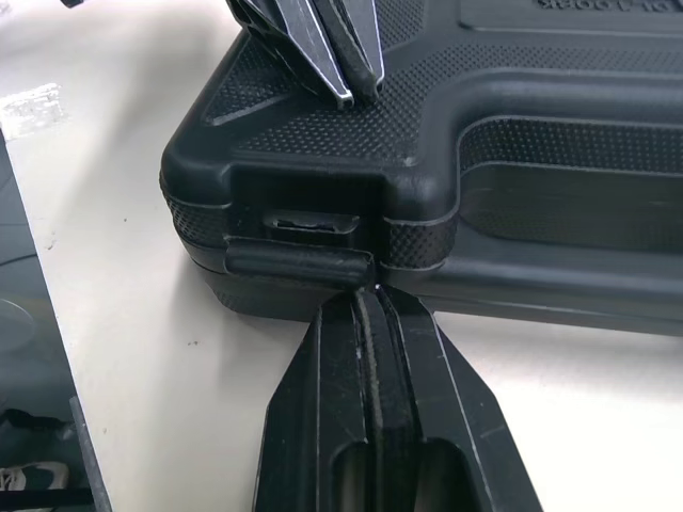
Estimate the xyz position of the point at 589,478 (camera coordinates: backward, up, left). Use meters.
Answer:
(-0.099, -0.054, -0.060)

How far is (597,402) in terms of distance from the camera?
10.8 cm

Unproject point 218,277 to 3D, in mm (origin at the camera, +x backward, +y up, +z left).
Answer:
(-114, -6, 34)

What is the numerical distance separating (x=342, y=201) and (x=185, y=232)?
0.144ft

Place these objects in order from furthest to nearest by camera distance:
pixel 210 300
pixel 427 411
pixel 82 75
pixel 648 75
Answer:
pixel 82 75 > pixel 210 300 > pixel 648 75 > pixel 427 411

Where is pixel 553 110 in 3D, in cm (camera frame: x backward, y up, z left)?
(-10.3, 3.6, -5.3)

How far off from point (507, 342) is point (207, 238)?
0.287 feet

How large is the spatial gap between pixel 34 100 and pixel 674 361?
30.2 cm

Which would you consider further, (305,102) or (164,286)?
(164,286)

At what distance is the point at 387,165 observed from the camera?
0.087 meters

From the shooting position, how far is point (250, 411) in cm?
11.3

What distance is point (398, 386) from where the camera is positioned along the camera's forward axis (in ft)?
0.203

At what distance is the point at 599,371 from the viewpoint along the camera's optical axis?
4.45 inches

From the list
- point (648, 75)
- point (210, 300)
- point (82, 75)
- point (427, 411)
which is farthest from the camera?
point (82, 75)

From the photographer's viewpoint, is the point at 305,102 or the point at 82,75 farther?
the point at 82,75

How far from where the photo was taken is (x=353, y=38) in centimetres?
9.4

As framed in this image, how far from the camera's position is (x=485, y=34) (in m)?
0.115

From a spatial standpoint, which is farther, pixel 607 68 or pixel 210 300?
pixel 210 300

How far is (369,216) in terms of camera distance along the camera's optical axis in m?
0.093

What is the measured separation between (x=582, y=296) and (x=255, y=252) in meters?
0.080

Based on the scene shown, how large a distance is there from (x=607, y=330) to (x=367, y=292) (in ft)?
0.264

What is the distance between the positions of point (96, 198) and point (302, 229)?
12.0 centimetres

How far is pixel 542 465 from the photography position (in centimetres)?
10.1
